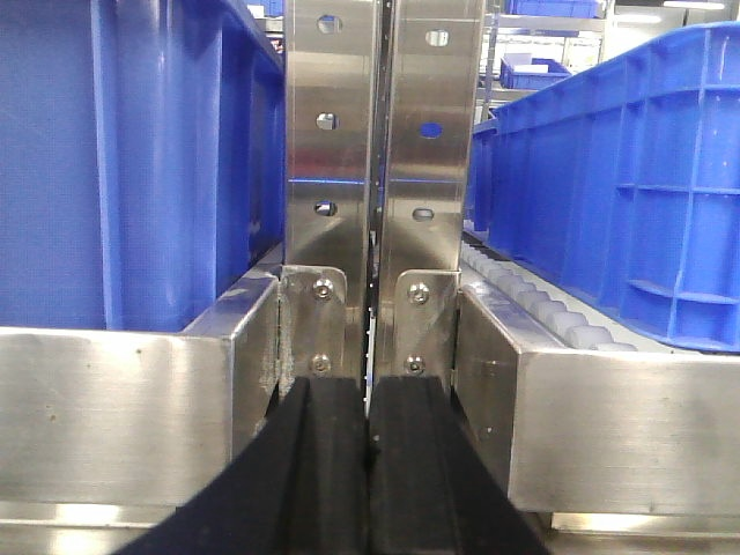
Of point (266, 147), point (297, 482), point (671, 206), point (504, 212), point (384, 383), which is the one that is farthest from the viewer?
point (504, 212)

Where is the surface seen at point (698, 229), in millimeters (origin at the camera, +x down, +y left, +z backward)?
(-11, -172, -289)

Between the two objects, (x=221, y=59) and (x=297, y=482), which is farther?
(x=221, y=59)

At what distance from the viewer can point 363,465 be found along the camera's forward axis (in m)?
0.08

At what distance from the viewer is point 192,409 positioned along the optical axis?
21.7 centimetres

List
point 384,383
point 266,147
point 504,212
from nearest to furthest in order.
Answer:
point 384,383, point 266,147, point 504,212

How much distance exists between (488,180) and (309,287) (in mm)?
396

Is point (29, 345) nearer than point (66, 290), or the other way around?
point (29, 345)

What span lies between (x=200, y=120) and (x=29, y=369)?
125 mm

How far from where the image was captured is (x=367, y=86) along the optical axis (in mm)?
303

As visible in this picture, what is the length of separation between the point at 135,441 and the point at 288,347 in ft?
0.43

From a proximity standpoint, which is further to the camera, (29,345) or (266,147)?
(266,147)

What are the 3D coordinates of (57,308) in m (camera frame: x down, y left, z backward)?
(0.025, 0.134, -0.255)

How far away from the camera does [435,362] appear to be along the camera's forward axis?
13.65 inches

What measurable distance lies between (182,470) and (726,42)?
30.5 cm

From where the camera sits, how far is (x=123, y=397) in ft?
0.70

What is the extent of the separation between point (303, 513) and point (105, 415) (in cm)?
16.6

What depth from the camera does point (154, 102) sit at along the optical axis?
0.23 meters

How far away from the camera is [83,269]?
0.818 ft

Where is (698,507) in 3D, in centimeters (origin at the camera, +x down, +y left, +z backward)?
(10.0, -13.4, -22.3)

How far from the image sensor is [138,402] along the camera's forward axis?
8.48 inches

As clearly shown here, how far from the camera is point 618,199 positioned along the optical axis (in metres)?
0.34

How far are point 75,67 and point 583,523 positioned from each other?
0.27 meters
